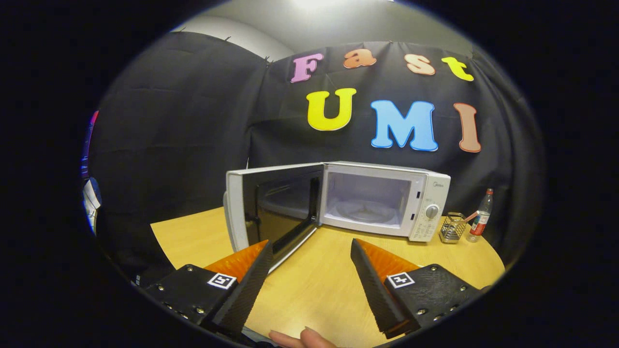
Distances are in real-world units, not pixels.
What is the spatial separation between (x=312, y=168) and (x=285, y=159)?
636 mm

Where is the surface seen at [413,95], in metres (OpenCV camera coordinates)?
(0.521, -0.506, 0.587)

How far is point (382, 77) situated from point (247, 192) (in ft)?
3.13

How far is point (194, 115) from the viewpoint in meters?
0.69

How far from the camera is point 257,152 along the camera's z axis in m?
1.09

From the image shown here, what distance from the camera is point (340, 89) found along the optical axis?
78.4 centimetres

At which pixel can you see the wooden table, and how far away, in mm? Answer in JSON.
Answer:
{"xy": [318, 285], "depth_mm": 251}

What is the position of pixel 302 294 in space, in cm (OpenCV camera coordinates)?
(-2.1, 24.7, 22.3)

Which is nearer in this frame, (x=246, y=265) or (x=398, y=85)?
(x=246, y=265)

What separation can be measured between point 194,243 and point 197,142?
74.0 cm

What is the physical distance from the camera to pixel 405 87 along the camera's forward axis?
1.967 ft

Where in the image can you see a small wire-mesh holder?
[452, 228]

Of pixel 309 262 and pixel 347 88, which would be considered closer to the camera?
pixel 309 262

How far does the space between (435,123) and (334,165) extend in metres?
0.60

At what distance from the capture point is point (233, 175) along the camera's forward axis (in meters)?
0.19

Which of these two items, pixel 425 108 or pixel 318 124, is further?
pixel 318 124

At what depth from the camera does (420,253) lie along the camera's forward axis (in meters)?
0.33

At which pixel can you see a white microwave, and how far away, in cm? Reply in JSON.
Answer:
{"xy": [426, 193], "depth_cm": 35.1}

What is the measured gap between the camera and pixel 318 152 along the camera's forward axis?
35.08 inches

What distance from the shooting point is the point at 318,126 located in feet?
2.86

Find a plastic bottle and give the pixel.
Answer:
(479,217)
